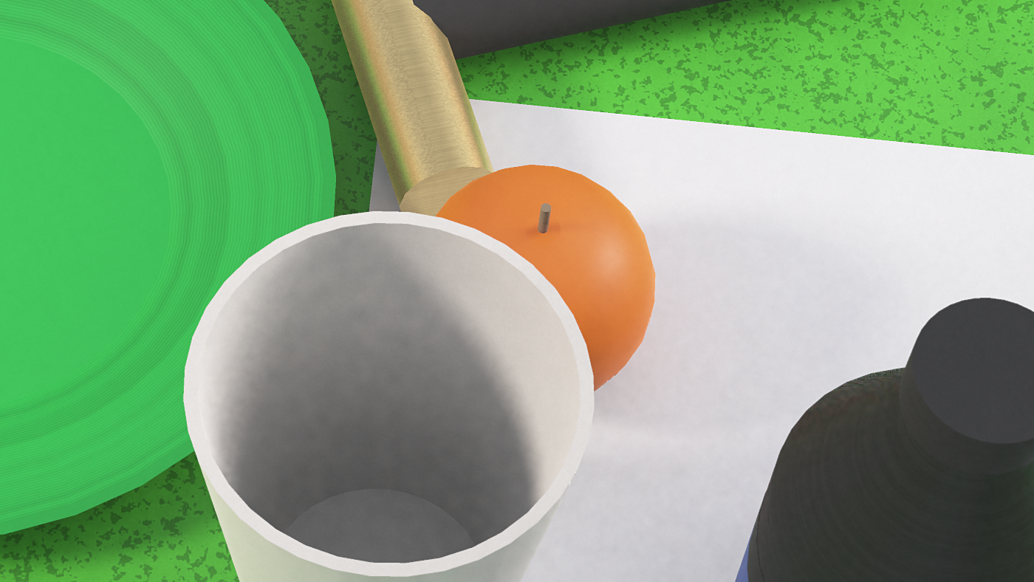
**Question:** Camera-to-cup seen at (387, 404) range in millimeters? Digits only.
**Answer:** 684

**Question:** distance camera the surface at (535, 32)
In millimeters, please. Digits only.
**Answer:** 772

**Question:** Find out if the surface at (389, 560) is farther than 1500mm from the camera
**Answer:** no

